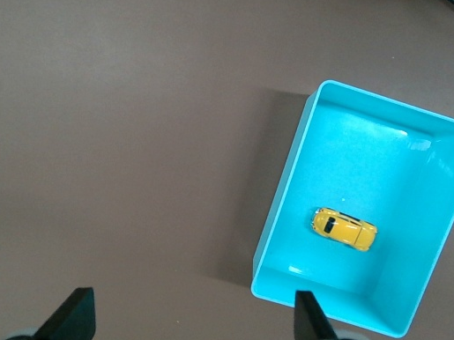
Any idea how wide the car is (centimetres)? Leave out the unit.
=> 4.4
What's the z-distance of the bin from the camera (centimetres)? Leave out the unit.
=> 47.7
Depth to the car, please. (in centimetres) Leave out the unit.
=> 53.5
